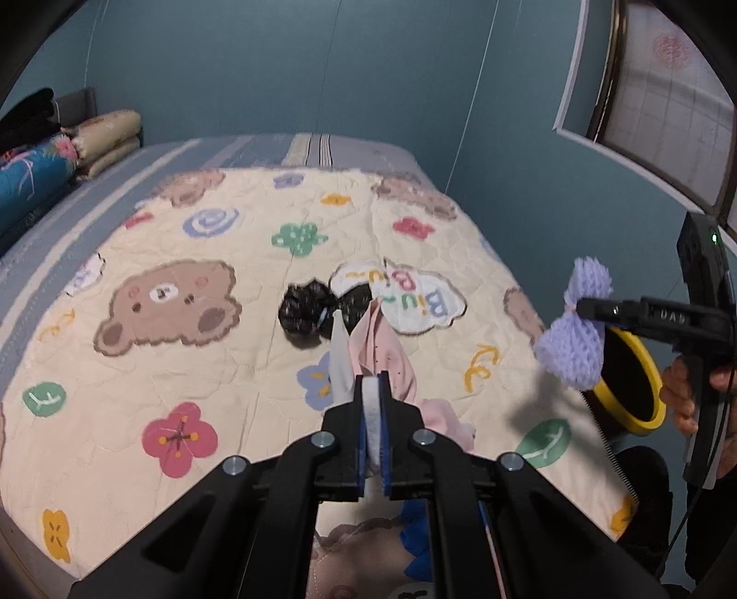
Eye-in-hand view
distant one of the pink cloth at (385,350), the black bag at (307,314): the black bag
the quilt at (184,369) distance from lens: 263 millimeters
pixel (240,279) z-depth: 377 millimeters
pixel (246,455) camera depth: 214 millimeters
